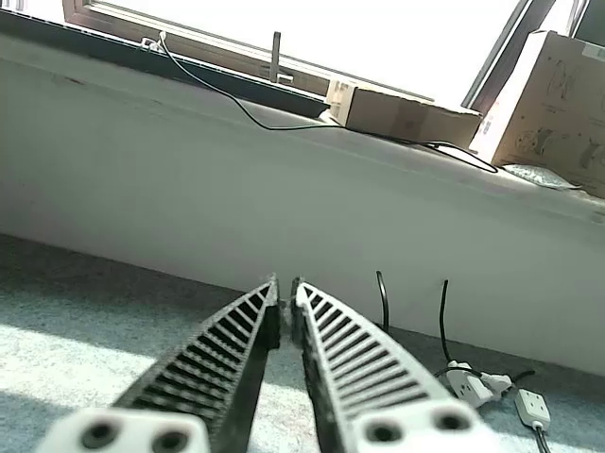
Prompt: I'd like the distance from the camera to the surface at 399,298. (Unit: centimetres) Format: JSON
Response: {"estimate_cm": 63.5}

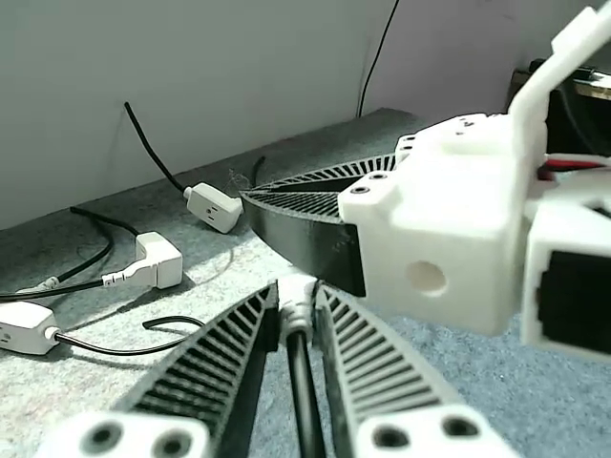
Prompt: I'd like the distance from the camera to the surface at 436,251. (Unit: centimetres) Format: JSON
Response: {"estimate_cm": 11.2}

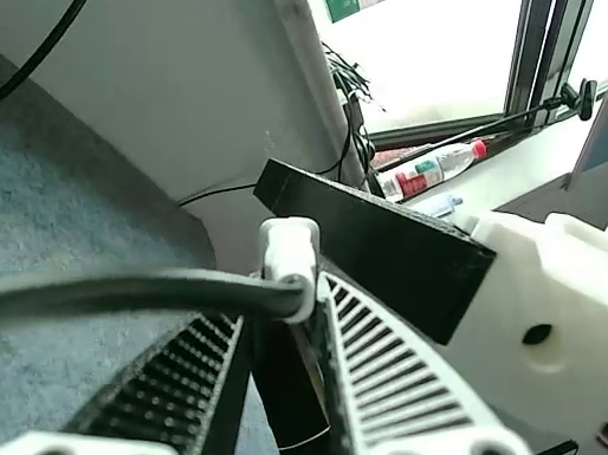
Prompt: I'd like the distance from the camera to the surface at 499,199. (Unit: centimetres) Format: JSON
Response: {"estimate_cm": 128.8}

